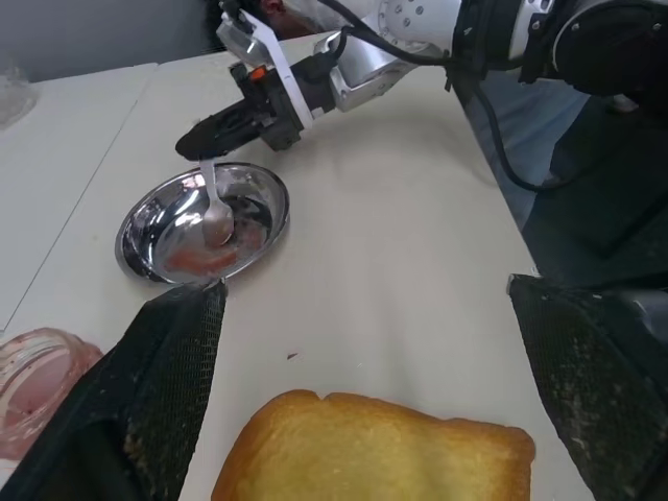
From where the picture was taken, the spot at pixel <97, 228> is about 15 inches away.
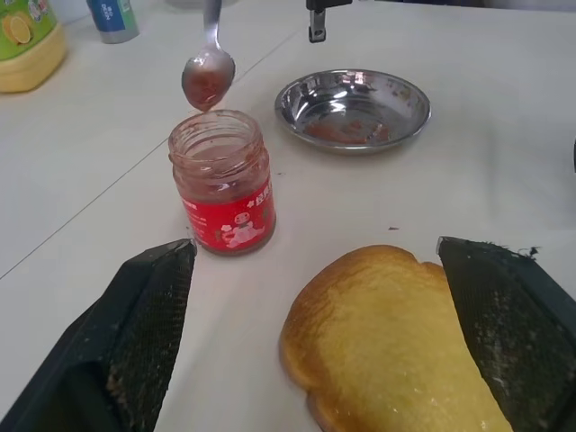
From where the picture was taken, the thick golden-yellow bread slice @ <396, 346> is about 7 inches away.
